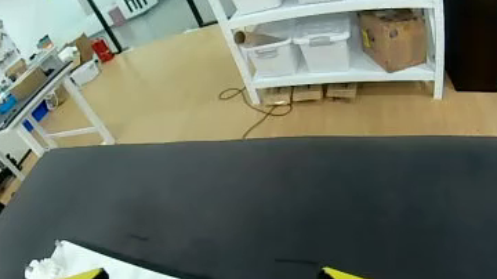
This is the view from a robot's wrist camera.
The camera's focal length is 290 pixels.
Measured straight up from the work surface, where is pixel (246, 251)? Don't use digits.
Zero centimetres
